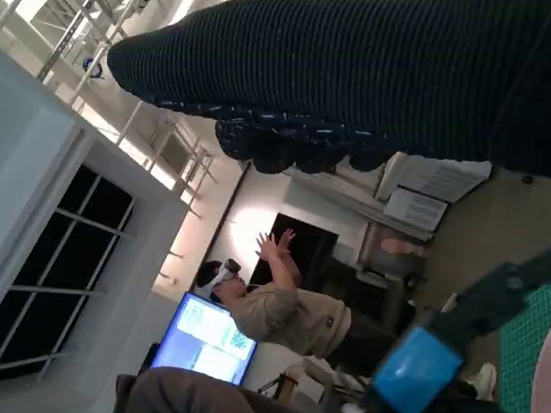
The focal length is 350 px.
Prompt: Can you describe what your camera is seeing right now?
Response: It's a tilted view of an indoor room where someone wearing a headset holds both hands up near a lit screen, with a large black object close to the camera.

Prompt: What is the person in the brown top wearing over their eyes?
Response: Headset

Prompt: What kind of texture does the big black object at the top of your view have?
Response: It is covered in fine parallel ridges, like ribbed material.

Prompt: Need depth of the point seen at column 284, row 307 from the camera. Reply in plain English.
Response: The point seen at column 284, row 307 lies at roughly 54.5 inches from the camera.

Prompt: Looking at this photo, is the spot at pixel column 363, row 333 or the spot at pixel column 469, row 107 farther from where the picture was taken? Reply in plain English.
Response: Measured from the camera, the farther of the spot at pixel column 363, row 333 and the spot at pixel column 469, row 107 is the spot at pixel column 363, row 333.

